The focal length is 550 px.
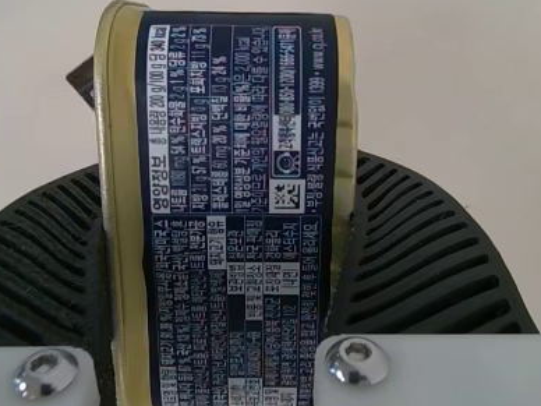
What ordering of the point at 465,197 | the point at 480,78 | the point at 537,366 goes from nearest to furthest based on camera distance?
the point at 537,366 → the point at 465,197 → the point at 480,78

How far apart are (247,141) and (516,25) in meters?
0.28

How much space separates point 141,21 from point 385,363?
0.07 metres

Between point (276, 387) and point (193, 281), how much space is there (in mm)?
27

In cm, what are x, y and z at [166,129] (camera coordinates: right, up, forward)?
(-1.8, 1.3, 9.6)

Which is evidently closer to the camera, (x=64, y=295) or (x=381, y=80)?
(x=64, y=295)

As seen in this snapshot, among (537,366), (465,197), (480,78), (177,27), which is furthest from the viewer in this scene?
(480,78)

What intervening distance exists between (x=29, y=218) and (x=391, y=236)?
0.211 ft

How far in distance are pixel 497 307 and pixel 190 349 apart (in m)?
0.06

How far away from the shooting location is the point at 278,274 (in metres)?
0.10

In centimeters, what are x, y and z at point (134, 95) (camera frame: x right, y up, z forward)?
(-2.4, 1.9, 9.5)

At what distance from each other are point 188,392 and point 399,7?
0.29 metres

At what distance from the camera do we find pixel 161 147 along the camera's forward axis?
9.7cm

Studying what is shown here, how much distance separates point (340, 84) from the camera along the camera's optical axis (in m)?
0.10

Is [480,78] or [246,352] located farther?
[480,78]

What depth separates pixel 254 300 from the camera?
0.343 feet

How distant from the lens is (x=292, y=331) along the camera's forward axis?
0.349 feet

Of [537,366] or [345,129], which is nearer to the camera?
[537,366]

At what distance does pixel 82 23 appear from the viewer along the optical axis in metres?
0.36

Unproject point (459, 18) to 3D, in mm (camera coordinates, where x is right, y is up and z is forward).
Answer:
(114, 111, 321)

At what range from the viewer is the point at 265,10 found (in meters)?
0.34

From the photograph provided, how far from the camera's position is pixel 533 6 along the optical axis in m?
0.32

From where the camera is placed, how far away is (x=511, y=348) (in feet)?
0.21
